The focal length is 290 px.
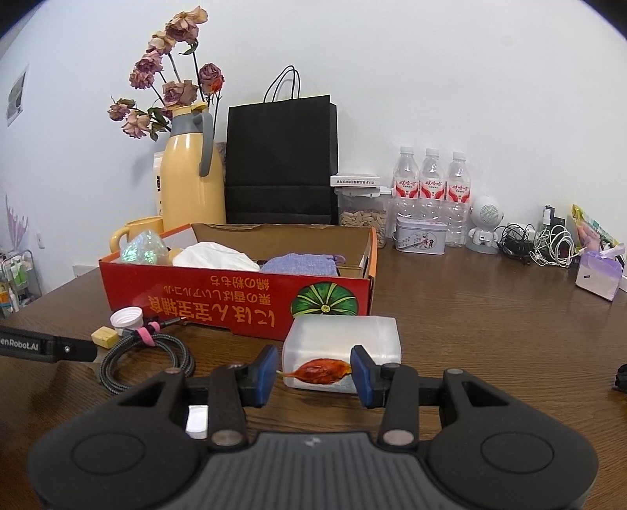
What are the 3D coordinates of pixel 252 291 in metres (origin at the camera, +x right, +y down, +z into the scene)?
(-0.055, 0.007, 0.256)

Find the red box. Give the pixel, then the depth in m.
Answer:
[236, 302], 0.265 m

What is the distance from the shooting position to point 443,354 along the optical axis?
0.249 m

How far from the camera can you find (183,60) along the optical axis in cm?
62.8

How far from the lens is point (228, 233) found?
1.597 ft

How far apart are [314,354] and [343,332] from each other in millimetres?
30

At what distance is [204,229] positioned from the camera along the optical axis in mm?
492

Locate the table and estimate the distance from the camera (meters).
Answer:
[490,314], 0.319 meters

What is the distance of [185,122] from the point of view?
477 millimetres

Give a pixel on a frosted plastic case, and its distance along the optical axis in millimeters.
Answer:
[344, 333], 214 millimeters

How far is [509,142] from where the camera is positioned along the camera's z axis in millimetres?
544

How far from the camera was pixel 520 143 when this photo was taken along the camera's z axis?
53.5 cm

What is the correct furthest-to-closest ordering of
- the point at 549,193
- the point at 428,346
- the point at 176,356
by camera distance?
1. the point at 549,193
2. the point at 428,346
3. the point at 176,356

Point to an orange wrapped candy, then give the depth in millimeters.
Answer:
(318,370), 142 millimeters

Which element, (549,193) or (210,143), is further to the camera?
(549,193)

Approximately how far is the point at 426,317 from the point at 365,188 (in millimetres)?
315

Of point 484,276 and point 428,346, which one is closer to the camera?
point 428,346

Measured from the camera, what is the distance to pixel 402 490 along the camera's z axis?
0.131 feet

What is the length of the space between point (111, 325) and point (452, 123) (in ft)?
2.541

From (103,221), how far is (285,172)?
32.12 inches

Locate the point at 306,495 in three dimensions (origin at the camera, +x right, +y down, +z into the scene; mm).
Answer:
(-1, 36, 40)
